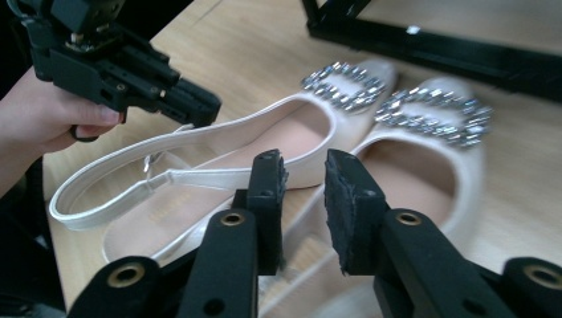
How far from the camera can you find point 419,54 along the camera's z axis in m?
0.23

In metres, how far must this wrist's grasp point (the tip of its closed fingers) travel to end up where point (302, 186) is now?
0.10

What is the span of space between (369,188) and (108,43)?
0.765 feet

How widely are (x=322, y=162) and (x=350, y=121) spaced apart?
3.3cm

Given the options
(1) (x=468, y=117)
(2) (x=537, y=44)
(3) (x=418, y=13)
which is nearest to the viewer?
(1) (x=468, y=117)

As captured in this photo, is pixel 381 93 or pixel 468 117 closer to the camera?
pixel 468 117

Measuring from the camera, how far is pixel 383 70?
210 mm

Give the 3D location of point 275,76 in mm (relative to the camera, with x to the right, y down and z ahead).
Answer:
(-6, -87, 305)

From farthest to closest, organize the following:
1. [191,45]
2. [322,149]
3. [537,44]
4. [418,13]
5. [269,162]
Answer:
1. [191,45]
2. [418,13]
3. [537,44]
4. [322,149]
5. [269,162]

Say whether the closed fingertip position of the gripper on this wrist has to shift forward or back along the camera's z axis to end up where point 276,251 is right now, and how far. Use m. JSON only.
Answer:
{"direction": "back", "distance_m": 0.033}

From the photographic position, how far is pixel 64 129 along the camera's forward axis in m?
0.24

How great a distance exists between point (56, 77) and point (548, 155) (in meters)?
0.32

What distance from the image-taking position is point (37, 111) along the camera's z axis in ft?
0.74

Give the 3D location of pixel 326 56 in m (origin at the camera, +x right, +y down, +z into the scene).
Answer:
(0.046, -0.103, 0.288)

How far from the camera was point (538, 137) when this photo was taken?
0.570 ft

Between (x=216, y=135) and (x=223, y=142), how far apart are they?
0.033 ft

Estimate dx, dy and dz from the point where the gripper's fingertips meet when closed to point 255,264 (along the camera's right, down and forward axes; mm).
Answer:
(-14, 14, -55)

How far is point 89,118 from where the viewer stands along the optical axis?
0.738ft

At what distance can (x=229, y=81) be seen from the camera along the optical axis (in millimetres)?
332

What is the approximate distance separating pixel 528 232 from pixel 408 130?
0.08m

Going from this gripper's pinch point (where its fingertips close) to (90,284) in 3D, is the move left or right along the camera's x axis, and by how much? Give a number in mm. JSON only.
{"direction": "left", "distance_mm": 45}

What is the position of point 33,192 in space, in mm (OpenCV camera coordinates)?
(-350, 49, 406)

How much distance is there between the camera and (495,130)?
0.19 m

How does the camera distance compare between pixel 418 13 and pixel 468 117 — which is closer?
pixel 468 117

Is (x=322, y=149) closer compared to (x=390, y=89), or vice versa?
(x=322, y=149)

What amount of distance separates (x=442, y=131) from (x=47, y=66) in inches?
10.29

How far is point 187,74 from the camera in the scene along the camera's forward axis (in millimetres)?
379
